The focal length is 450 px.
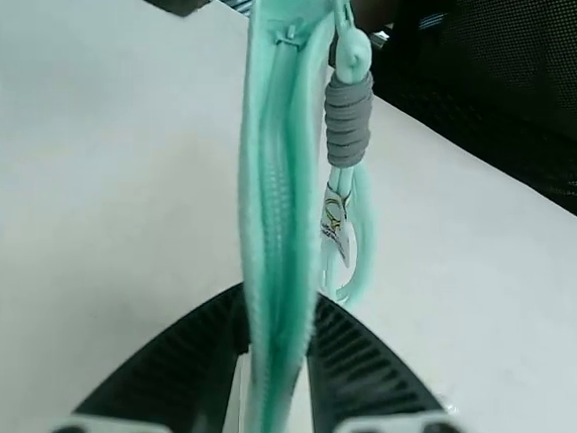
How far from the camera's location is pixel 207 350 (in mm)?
102

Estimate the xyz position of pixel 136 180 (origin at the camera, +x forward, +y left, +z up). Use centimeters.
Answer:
(36.0, 12.0, 2.9)

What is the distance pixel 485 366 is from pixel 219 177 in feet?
0.814

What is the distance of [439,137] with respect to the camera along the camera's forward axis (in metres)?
0.467

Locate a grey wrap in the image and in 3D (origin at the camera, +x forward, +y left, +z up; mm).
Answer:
[348,106], at (144, -19, 35)

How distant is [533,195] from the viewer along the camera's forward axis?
1.445ft

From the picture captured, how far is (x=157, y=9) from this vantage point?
50.3 cm

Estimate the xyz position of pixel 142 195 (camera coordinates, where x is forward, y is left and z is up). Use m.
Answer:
(0.352, 0.113, 0.016)

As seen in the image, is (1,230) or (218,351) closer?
(218,351)

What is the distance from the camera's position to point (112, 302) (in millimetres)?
297

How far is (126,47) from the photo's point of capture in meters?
0.453

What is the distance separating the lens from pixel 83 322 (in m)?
0.285

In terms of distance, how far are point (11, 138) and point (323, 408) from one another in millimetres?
367

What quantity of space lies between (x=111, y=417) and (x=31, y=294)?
0.815 ft

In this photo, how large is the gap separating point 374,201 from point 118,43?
0.296 metres

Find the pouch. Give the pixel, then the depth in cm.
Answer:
(275, 183), 12.3 cm

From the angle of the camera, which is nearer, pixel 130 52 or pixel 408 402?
pixel 408 402

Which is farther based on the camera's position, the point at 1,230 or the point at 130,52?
the point at 130,52

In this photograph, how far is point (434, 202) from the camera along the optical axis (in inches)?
16.16
